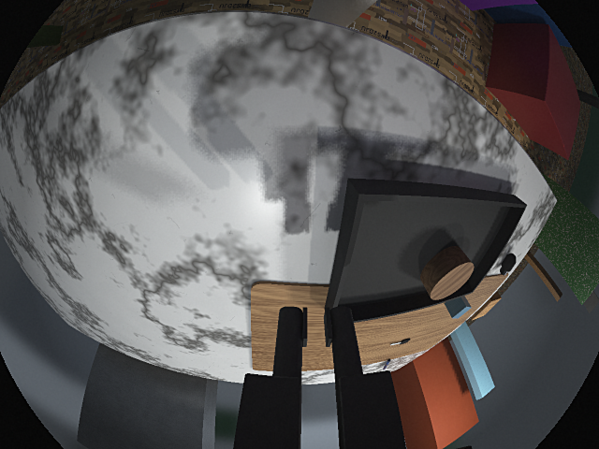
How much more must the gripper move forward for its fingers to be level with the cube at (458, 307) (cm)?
6.0 cm from the fingertips.

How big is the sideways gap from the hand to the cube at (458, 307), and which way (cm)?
Approximately 21.6 cm right.

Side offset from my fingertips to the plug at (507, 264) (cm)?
Estimate: 31.0 cm right.

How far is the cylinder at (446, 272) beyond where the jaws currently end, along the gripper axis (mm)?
34 mm forward.

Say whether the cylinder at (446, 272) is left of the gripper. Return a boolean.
false

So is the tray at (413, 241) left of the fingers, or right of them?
From what I can see, right.

